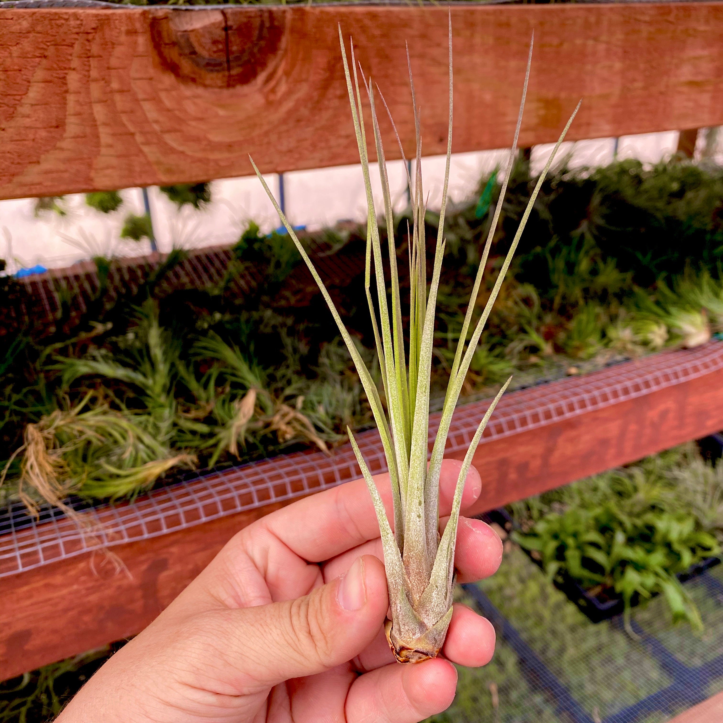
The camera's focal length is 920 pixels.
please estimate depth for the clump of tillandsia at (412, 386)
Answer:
274 millimetres
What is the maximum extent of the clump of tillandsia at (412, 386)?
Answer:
180 millimetres
